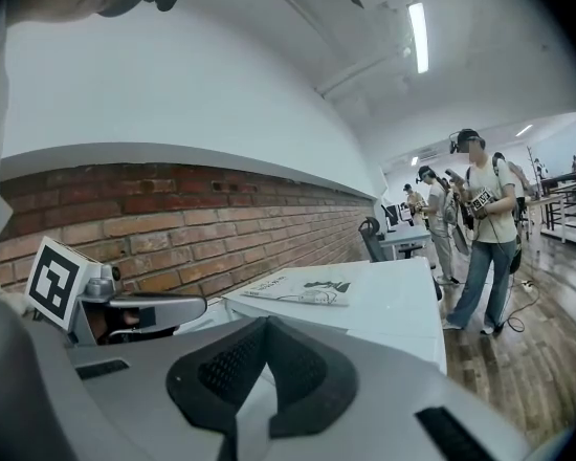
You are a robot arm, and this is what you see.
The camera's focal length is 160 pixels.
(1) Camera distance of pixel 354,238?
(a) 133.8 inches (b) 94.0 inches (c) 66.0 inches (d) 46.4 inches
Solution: c
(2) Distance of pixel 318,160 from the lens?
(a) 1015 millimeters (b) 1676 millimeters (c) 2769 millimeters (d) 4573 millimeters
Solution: a
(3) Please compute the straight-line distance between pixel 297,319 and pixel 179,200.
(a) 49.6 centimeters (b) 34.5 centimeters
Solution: a
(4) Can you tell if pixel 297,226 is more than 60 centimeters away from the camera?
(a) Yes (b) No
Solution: a
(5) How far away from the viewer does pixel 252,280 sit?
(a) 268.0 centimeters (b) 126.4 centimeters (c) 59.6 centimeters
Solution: c
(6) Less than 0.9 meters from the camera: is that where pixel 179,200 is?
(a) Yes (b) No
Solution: a
